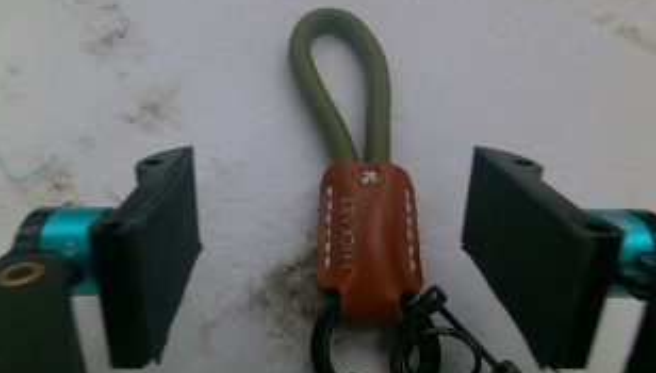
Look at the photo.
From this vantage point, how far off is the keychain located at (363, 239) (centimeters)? 11.0 cm or so.
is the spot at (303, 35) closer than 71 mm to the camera No
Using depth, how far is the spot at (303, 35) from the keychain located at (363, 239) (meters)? 0.078 m
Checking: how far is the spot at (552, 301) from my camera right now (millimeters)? Somewhere near 78 mm.
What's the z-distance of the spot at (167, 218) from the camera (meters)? Depth: 0.081 m.
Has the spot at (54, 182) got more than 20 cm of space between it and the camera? No
